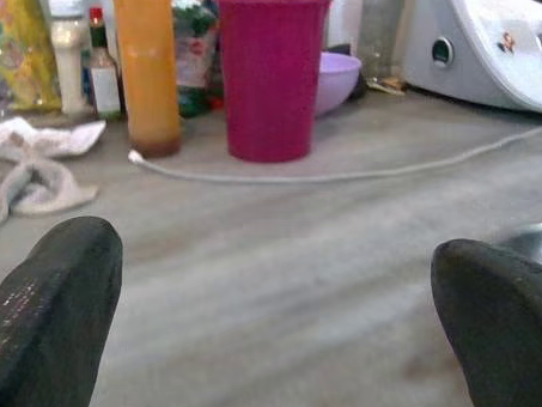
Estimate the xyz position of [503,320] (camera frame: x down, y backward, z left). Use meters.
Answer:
(0.019, -0.079, -0.037)

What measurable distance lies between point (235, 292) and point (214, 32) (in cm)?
38.3

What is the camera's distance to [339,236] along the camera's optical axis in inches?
13.53

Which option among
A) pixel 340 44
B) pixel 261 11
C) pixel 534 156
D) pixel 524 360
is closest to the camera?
pixel 524 360

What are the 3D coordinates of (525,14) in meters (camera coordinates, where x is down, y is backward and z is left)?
(-0.223, -0.598, -0.301)

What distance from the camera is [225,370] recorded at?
0.23 m

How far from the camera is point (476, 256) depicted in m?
0.09

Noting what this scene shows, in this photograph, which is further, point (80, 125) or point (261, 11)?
point (80, 125)

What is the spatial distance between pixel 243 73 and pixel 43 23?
28.9cm

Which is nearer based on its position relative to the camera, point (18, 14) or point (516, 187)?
point (516, 187)

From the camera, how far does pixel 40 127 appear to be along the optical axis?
0.54 m

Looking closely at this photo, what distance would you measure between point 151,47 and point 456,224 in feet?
0.97

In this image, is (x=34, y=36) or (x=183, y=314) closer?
(x=183, y=314)

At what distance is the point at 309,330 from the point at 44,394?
202 mm

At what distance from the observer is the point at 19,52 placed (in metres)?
0.55

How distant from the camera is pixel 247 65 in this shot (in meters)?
0.43

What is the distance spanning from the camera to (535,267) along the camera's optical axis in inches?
3.19

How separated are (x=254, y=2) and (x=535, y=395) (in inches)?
15.22

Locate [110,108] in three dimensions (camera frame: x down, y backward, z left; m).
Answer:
(-0.111, -0.565, 0.188)

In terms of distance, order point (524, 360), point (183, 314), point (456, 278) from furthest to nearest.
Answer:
1. point (183, 314)
2. point (456, 278)
3. point (524, 360)

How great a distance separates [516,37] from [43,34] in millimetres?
553

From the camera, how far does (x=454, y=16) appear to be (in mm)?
613

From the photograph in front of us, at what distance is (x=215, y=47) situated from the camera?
0.58 meters
